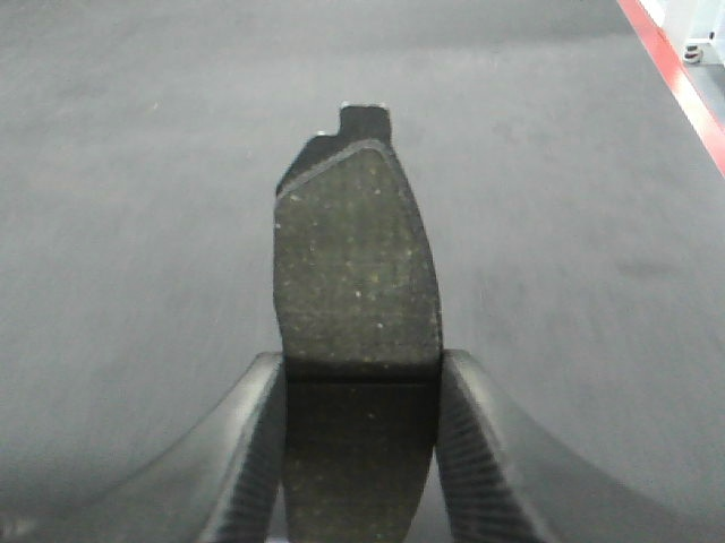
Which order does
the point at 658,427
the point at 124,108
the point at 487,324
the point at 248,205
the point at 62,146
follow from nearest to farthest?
the point at 658,427
the point at 487,324
the point at 248,205
the point at 62,146
the point at 124,108

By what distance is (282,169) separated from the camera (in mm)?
584

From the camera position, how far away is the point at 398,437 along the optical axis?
121 mm

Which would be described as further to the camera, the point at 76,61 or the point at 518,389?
the point at 76,61

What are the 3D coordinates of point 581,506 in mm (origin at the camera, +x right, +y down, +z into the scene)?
(27, 31, 69)

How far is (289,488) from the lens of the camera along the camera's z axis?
125 millimetres

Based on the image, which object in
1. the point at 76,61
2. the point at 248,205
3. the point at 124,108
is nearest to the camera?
the point at 248,205

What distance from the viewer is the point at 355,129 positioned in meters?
0.123

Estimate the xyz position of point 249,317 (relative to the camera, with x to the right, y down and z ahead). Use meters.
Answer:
(-0.088, 0.051, 0.442)

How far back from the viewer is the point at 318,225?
0.376 ft

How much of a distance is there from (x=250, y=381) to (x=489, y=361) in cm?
31.2

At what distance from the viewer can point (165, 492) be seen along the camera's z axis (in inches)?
2.86

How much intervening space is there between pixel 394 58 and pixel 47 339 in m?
0.537

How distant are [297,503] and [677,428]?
317 millimetres

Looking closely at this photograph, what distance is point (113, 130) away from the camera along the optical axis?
67.0 cm

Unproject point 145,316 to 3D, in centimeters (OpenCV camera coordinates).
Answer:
(-17.4, 5.1, 45.3)

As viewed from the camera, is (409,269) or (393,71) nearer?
(409,269)

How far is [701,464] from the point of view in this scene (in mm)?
338

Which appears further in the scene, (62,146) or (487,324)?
(62,146)

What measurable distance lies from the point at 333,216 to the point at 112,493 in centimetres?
6.3

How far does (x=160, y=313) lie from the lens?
45.3cm

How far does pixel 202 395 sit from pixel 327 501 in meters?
0.293

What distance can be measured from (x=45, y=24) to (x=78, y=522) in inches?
43.41
